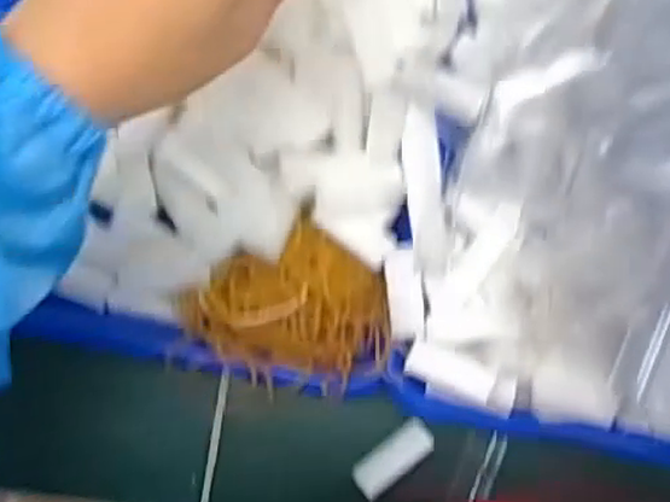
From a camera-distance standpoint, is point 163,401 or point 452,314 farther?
point 163,401

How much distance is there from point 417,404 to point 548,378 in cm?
7.0

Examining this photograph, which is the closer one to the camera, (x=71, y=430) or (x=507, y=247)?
(x=507, y=247)

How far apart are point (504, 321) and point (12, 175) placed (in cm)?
23.9

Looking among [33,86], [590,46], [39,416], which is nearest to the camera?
[33,86]

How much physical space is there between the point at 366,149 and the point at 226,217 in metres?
0.08

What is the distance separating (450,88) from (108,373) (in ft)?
0.81

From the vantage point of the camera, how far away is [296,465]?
1.597 feet

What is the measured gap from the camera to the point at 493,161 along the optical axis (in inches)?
17.25

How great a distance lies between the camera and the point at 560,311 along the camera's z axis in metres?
0.42

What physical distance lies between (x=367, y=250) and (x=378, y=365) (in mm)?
60

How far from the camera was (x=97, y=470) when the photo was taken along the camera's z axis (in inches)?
18.49

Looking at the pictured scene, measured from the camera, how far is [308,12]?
43.4cm

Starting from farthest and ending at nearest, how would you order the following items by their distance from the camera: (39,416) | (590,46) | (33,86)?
(39,416), (590,46), (33,86)

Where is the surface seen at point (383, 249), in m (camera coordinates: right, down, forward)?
(0.026, -0.001, 0.433)

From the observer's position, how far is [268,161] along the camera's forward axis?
1.422 feet

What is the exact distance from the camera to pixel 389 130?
16.99 inches

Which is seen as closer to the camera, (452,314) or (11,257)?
(11,257)

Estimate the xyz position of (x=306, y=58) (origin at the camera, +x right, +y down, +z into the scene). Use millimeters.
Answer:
(-14, -99, 435)

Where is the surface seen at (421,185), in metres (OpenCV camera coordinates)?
(0.045, -0.033, 0.424)

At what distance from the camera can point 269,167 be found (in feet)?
1.42

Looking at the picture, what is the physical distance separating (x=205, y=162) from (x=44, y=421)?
0.566 ft

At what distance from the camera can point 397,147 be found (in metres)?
0.43
